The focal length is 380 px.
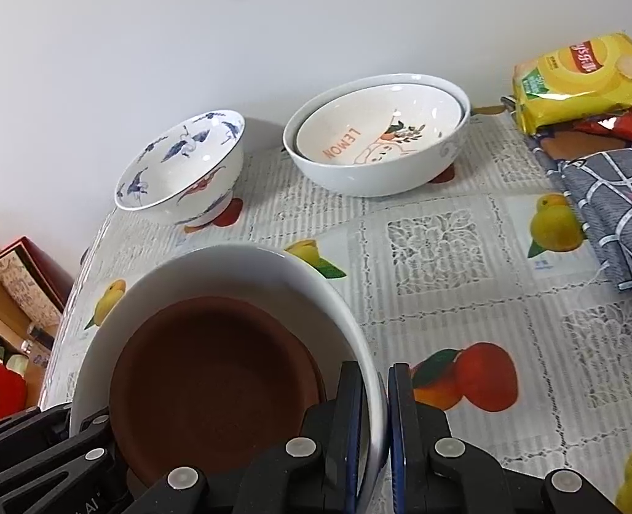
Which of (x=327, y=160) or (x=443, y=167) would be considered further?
(x=327, y=160)

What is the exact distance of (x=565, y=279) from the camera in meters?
0.26

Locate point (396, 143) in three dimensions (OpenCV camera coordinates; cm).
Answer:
(8.8, -13.0, 40.9)

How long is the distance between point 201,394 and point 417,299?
206mm

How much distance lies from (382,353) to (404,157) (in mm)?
159

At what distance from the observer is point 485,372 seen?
0.23 metres

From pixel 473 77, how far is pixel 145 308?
47.1 centimetres

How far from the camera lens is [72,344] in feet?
1.29

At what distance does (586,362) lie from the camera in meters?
0.21

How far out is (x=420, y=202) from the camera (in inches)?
13.92

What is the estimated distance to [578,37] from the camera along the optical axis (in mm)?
358

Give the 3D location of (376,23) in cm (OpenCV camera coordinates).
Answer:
(6.2, -28.5, 39.4)

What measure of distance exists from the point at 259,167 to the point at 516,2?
0.40 metres

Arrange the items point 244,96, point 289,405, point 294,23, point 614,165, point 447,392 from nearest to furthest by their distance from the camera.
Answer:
1. point 289,405
2. point 447,392
3. point 614,165
4. point 294,23
5. point 244,96

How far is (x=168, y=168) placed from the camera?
48.5 centimetres

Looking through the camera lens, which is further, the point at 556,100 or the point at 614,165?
the point at 556,100

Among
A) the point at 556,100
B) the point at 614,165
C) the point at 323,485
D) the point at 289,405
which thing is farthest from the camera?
the point at 556,100

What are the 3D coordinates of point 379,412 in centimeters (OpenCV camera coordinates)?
(1.5, 3.8, 8.7)

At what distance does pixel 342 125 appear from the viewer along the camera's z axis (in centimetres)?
44.0

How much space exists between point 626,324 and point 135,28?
61.8cm

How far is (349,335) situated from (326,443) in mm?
34

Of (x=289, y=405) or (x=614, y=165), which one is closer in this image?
(x=289, y=405)

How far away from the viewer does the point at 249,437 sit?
115mm
